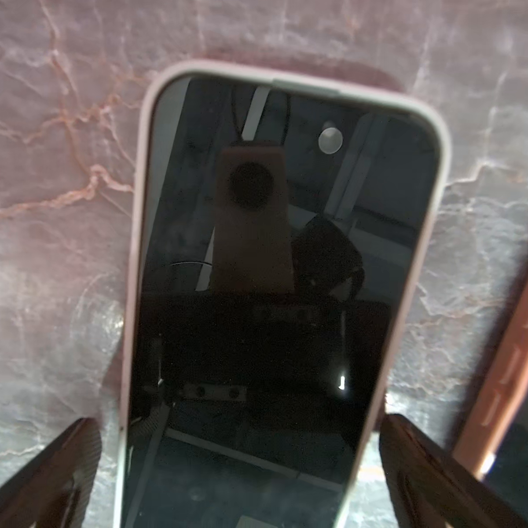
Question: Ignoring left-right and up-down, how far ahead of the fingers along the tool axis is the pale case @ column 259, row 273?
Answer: ~0.9 centimeters

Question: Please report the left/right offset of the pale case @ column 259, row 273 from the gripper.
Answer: 0.5 centimeters to the right

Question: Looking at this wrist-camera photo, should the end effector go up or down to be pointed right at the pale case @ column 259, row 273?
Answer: Up

